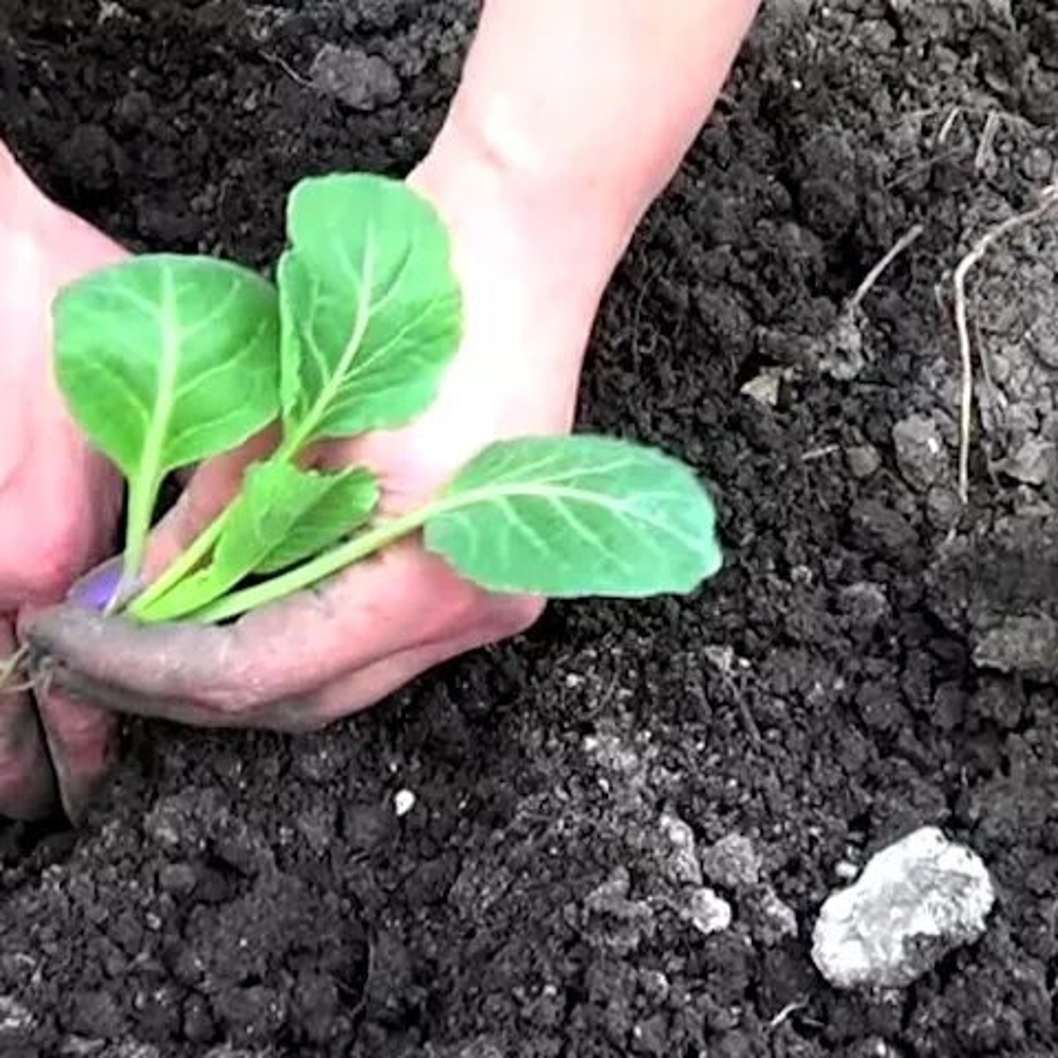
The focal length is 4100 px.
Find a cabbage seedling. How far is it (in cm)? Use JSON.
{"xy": [331, 386], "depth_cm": 93.1}
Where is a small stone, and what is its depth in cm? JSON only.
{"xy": [902, 913], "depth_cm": 95.9}
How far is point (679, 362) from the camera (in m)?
1.060
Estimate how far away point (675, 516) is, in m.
0.912
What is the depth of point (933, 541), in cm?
103.3
